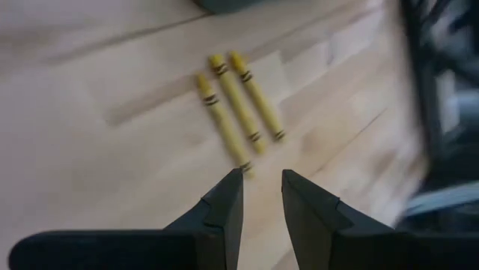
1. Compute the lateral displacement of the yellow crayon at (x=218, y=64) from the center of the fingertips. Tell me briefly.
Just about 1.1 inches to the left.
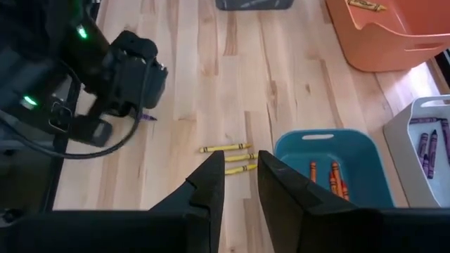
2. Compute the lateral displacement of the white bin at (x=427, y=192) from the center of the fingertips. Tell me briefly.
Just about 10.9 inches to the right.
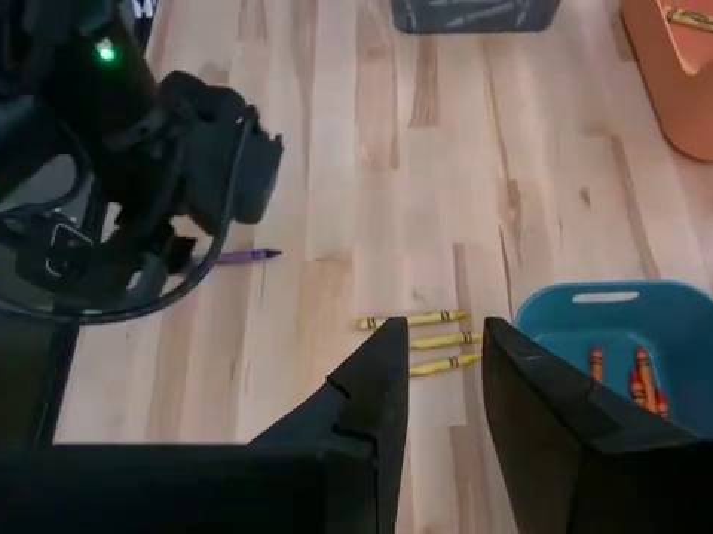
3. Compute the lateral displacement of the teal bin at (x=621, y=316) from the center of the fingertips. Tell me briefly.
Just about 6.0 inches to the right.
